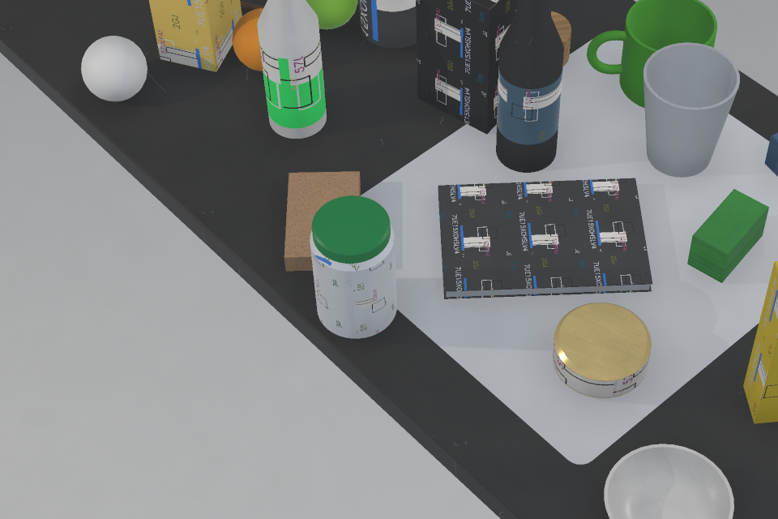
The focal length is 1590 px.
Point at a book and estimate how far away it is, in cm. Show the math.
Position in the image: (542, 238)
Opposite edges: (441, 242), (644, 234)
Size in pixels = sqrt((644 - 441)^2 + (242 - 234)^2) = 203 px
Actual size ≈ 19.1 cm
Distance = focal length * actual size / size in pixels = 1590 * 19.1 / 203 = 149.6 cm
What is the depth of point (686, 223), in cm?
151.6
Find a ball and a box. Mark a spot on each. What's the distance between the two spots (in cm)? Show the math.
Ball: at (113, 68), depth ≈ 159.3 cm
Box: at (728, 235), depth ≈ 144.9 cm
Gap across the image ≈ 60.9 cm
Depth gap = 159.3 - 144.9 = 14.4 cm
Distance = sqrt(gap across the image^2 + depth gap^2) = sqrt(60.9^2 + 14.4^2) = 62.6 cm
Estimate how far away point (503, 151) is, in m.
1.56
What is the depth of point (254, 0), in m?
1.74
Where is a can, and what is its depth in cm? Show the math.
Position in the image: (601, 349)
Opposite edges: (553, 350), (650, 350)
Size in pixels = 650 - 553 = 97 px
Actual size ≈ 8.4 cm
Distance = focal length * actual size / size in pixels = 1590 * 8.4 / 97 = 137.7 cm
